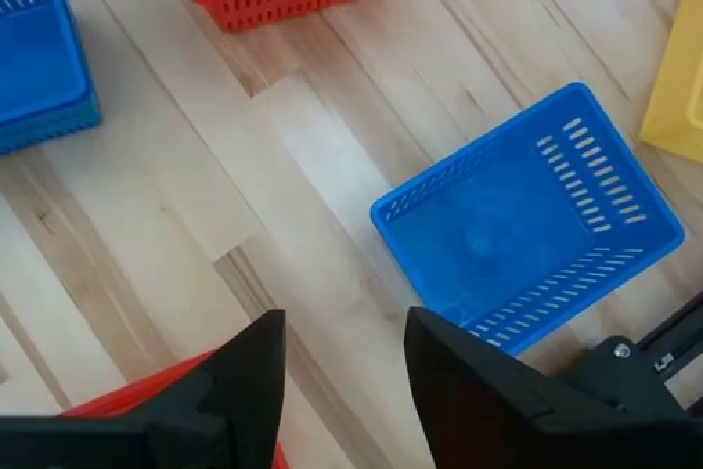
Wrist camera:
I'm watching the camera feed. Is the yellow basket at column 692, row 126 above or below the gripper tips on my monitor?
Above

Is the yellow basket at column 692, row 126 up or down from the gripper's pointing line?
Up

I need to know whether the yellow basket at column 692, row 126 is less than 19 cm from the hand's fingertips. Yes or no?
No

